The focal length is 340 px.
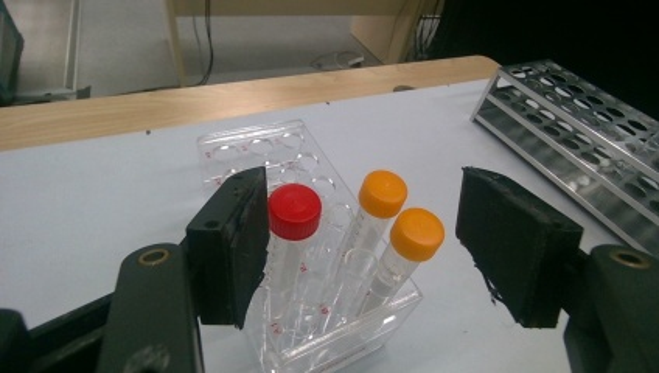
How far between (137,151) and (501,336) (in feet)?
1.11

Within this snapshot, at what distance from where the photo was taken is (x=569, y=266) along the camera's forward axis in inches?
2.84

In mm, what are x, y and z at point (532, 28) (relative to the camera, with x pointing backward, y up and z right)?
(-1097, 518, 666)

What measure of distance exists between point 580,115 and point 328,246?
30.5 centimetres

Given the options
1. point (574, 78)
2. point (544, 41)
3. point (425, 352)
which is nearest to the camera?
point (425, 352)

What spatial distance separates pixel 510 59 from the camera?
3.907ft

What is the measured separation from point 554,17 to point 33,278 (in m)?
1.33

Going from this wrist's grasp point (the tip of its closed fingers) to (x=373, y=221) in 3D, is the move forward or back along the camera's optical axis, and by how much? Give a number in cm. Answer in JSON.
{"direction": "forward", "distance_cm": 4.7}

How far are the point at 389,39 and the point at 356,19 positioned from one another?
448 mm

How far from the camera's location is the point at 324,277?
17.5cm

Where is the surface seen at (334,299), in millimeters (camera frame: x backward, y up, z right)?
(-166, -55, 3)

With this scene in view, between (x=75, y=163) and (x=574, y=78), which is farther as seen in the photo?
(x=574, y=78)

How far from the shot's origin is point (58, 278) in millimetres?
220

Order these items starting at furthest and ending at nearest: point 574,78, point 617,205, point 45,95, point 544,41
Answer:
point 45,95, point 544,41, point 574,78, point 617,205

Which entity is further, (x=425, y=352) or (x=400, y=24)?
(x=400, y=24)

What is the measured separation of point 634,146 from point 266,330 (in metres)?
0.36

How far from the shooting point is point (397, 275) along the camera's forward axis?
15.5 cm

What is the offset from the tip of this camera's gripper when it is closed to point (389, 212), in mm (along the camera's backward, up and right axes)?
(-40, -9, 17)

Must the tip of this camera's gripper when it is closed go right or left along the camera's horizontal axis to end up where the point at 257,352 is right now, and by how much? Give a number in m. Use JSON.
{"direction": "left", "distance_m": 0.053}

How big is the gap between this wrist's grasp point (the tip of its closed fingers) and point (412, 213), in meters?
0.04

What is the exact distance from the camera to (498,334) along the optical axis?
24.0 centimetres

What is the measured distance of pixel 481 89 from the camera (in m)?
0.49

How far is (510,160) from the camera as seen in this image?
0.39 metres

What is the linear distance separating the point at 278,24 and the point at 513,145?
2144 millimetres

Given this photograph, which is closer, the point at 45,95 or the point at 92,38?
the point at 45,95

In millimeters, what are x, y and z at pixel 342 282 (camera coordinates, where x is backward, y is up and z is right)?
(-173, -49, 7)

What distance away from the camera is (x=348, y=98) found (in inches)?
18.28
